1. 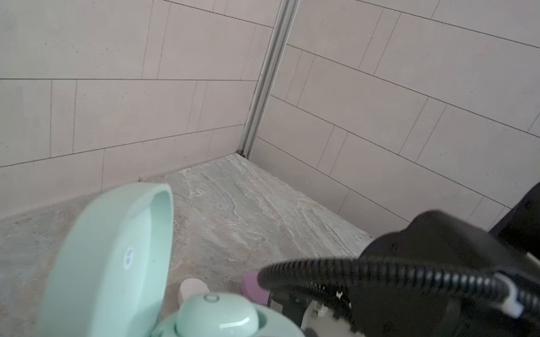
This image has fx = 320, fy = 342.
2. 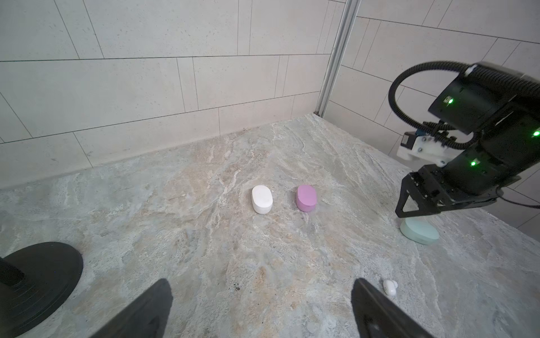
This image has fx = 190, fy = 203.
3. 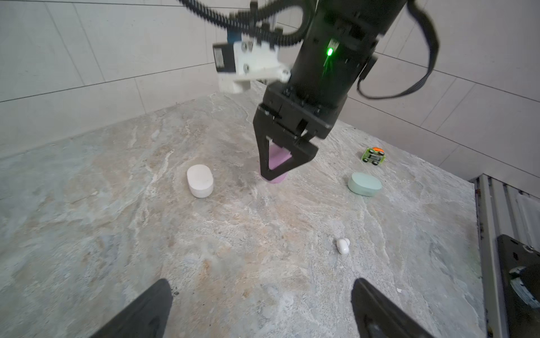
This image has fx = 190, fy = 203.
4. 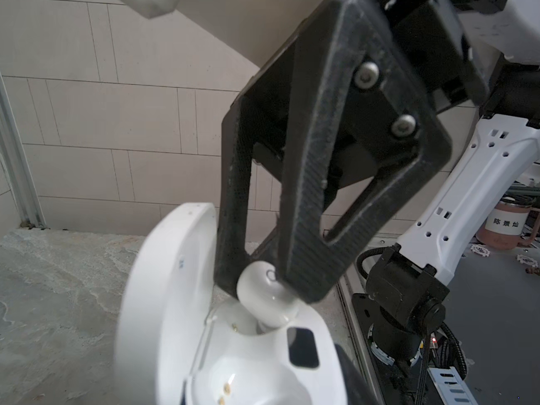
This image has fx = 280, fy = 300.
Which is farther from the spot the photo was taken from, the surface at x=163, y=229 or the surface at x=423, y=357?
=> surface at x=423, y=357
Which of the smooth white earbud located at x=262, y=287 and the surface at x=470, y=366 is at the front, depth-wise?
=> smooth white earbud located at x=262, y=287
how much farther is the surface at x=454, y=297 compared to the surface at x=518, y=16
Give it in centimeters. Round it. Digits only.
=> 31
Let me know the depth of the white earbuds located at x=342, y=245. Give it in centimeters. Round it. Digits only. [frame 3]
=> 28
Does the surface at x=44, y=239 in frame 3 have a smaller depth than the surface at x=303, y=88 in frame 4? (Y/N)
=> N
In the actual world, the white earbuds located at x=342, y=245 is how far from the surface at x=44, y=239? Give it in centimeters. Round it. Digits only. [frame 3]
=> 39
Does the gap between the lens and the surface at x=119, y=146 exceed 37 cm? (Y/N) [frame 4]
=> Y
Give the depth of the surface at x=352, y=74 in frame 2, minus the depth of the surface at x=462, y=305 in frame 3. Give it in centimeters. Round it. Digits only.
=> 44
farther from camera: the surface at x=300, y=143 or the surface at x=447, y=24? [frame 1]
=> surface at x=300, y=143
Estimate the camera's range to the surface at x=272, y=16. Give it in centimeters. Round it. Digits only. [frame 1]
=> 82
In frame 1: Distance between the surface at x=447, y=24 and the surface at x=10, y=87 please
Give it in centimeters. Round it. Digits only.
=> 78
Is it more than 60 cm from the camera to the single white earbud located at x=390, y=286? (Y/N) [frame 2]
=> N
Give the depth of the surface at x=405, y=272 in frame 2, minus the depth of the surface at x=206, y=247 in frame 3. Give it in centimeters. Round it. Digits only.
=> 6
